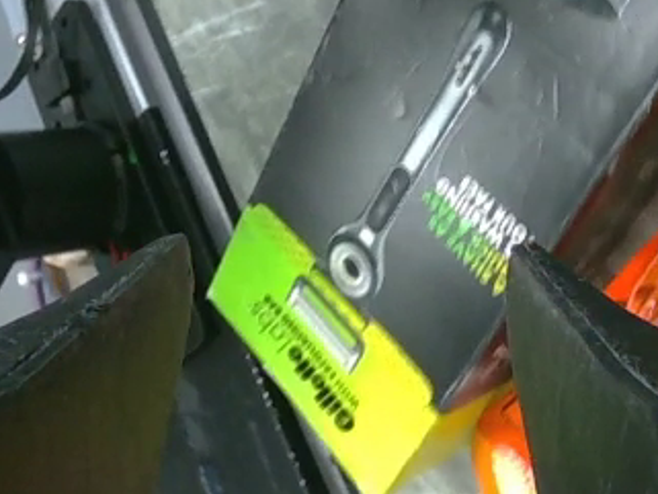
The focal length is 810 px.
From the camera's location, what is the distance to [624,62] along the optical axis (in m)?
0.182

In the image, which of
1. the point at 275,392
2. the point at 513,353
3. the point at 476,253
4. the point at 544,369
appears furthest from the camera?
the point at 275,392

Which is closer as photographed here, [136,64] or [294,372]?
[294,372]

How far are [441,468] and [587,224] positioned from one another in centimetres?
13.9

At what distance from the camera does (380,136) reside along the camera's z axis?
234 mm

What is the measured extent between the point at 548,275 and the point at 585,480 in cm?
3.5

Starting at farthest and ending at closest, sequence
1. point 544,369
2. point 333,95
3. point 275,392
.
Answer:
point 275,392
point 333,95
point 544,369

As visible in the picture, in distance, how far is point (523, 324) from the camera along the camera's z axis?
130 mm

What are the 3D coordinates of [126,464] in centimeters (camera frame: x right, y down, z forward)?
(-2.8, 3.0, 11.6)

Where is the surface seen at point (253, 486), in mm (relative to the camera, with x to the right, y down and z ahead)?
(-34, 109, 386)

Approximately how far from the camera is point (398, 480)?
0.837ft

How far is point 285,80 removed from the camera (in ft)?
1.097

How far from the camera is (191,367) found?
1.328 ft

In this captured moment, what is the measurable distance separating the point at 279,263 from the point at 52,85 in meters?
0.236

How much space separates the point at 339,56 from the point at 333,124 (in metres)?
0.021

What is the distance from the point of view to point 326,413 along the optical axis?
0.881 feet

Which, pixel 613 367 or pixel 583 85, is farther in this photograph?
pixel 583 85

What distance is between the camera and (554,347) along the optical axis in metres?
0.108

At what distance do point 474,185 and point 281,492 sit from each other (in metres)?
0.210

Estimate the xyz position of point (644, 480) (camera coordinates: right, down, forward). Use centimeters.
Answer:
(2.8, 2.1, 7.3)

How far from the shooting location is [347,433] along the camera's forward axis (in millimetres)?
263

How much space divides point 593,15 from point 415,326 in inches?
3.97

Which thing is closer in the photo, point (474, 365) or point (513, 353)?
point (513, 353)
